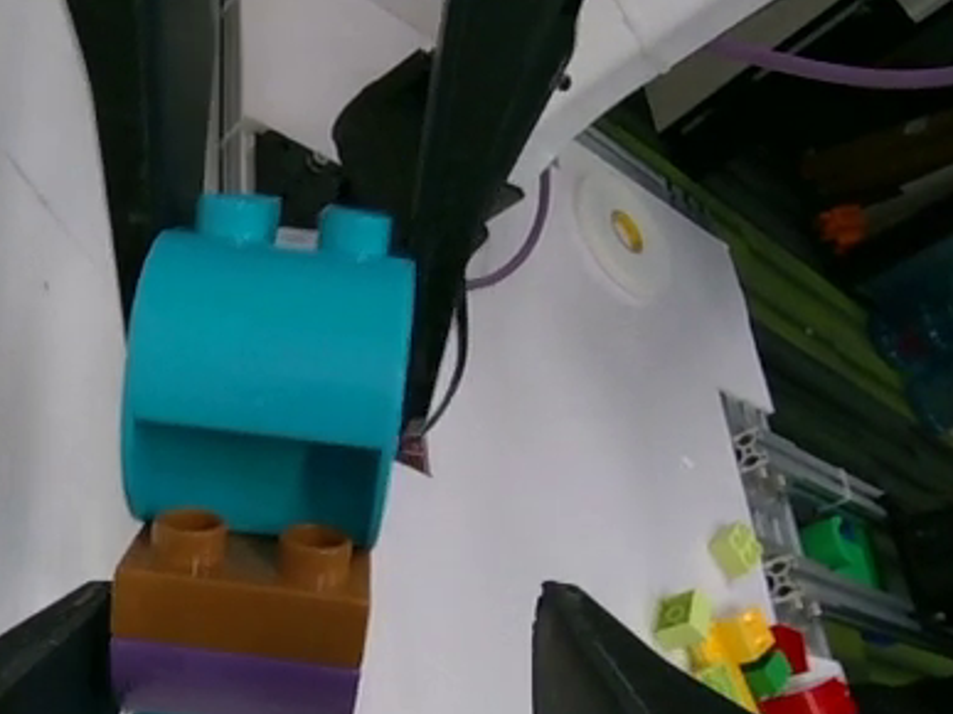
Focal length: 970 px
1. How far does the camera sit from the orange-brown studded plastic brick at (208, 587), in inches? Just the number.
4.6
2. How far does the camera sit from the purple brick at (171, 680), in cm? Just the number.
12.4
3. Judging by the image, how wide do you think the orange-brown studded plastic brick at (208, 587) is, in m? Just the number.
0.015
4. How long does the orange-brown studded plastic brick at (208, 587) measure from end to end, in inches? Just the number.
1.2
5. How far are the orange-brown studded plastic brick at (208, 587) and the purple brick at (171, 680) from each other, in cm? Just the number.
1.5
